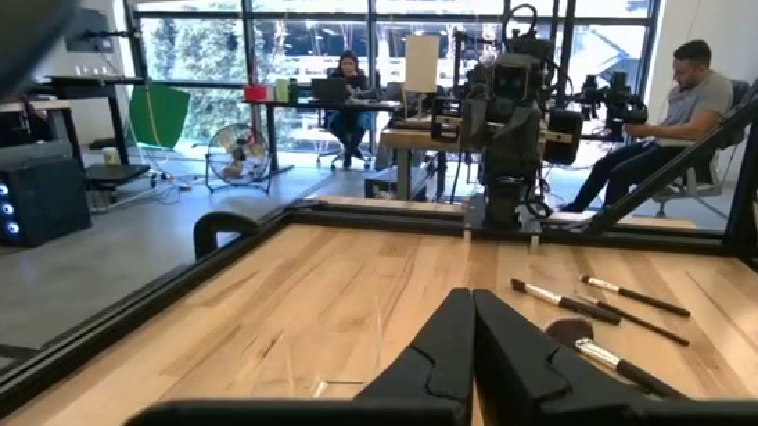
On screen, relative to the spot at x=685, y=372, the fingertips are higher.
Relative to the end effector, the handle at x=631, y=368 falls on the right.
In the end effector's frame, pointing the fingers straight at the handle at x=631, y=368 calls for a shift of 17.0 centimeters to the right and 19.9 centimeters down.
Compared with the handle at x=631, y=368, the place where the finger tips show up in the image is higher.
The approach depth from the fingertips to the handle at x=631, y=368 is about 24.6 centimeters.
